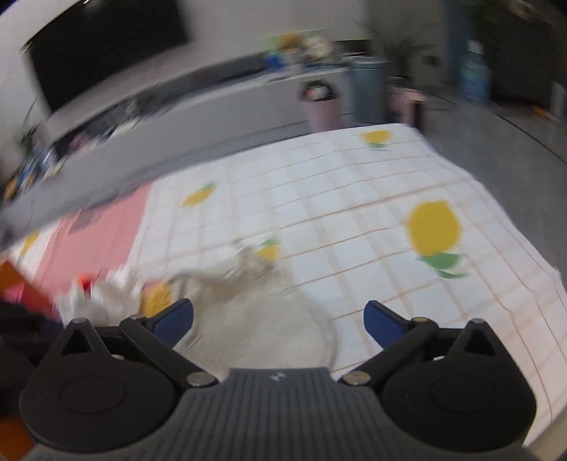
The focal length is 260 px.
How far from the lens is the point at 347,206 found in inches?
12.51

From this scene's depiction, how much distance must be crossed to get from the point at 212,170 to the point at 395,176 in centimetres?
30.4

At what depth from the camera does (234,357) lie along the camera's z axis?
0.680 feet

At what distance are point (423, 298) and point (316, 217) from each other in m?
0.156

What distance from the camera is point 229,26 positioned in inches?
48.57

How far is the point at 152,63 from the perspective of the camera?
4.215ft

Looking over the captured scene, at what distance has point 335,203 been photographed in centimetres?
32.6

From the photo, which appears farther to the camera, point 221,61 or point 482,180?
point 221,61

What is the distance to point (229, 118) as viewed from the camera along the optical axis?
1.443 meters

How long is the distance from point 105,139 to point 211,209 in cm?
157.4

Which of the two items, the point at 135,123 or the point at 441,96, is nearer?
the point at 135,123

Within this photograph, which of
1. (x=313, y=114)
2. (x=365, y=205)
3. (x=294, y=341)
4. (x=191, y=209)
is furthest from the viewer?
(x=313, y=114)

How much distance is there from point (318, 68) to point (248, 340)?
1649 mm

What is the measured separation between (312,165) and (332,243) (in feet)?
0.540

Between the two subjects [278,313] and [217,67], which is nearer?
[278,313]

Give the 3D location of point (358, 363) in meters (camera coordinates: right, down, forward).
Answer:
(0.063, 0.100, 0.190)

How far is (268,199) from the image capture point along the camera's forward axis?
35.9cm

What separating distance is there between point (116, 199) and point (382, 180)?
19.18 inches

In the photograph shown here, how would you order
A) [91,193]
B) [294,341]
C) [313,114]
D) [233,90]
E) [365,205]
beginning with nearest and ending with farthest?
1. [294,341]
2. [365,205]
3. [313,114]
4. [233,90]
5. [91,193]

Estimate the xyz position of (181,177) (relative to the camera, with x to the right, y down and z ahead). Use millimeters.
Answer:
(-180, -112, 456)

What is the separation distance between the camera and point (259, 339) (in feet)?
0.726

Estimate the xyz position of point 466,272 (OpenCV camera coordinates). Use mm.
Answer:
(190, 34, 221)

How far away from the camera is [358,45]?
1.433m
